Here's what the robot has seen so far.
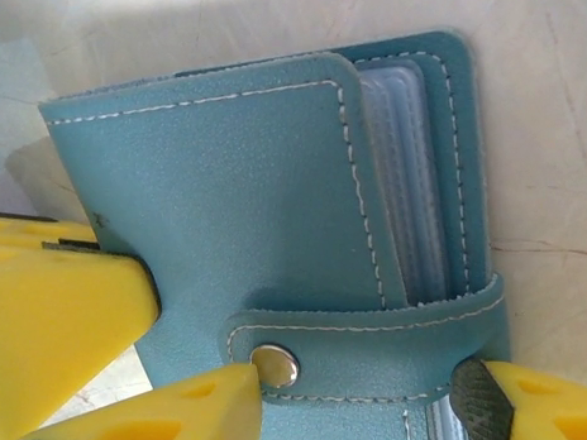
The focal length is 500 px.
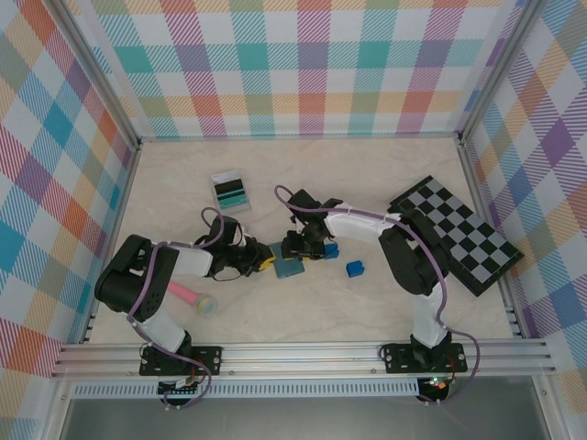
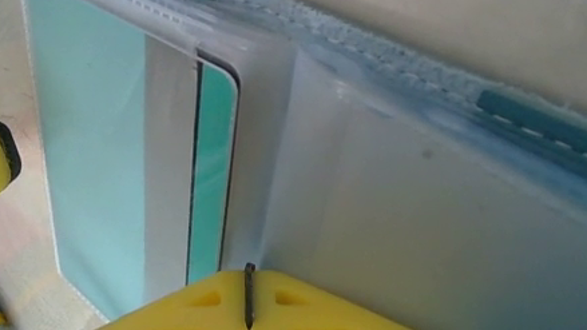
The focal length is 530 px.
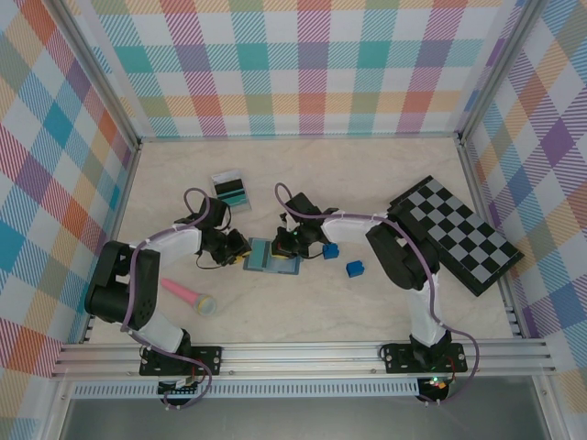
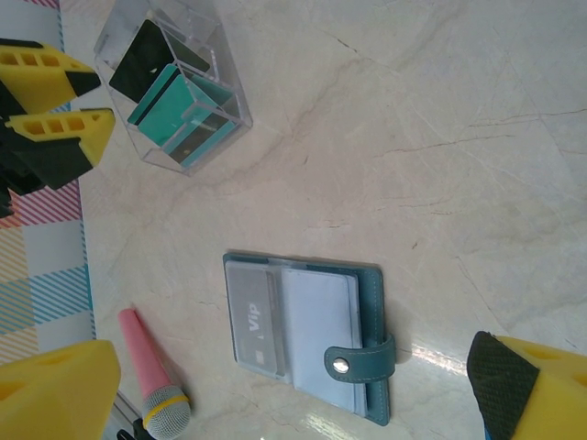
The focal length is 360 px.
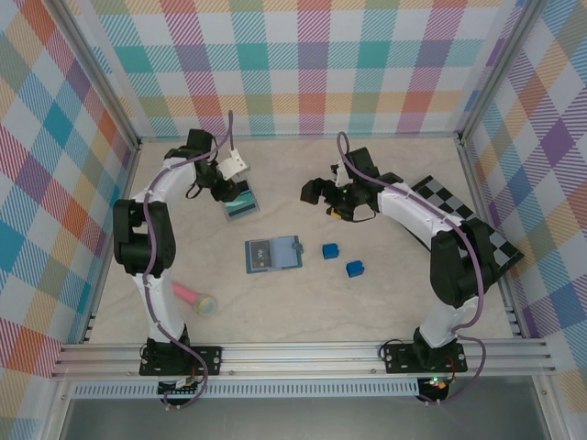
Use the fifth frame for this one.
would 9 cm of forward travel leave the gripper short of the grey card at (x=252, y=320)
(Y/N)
Y
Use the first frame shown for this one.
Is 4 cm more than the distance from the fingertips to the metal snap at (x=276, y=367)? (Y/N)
Y
